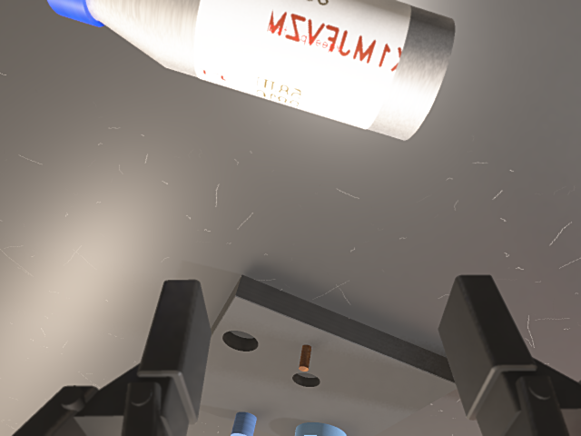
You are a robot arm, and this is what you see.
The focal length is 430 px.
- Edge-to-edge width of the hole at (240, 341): 2.6 cm
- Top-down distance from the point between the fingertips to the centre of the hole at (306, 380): 20.3 cm
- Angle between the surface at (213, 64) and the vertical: 70°
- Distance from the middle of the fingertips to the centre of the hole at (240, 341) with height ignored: 17.3 cm
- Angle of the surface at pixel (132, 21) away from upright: 70°
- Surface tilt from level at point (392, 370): 0°
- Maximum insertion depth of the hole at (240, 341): 1.1 cm
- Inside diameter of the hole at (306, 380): 2.1 cm
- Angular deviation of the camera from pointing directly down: 43°
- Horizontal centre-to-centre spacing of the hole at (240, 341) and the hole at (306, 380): 6.3 cm
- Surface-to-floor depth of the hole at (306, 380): 0.8 cm
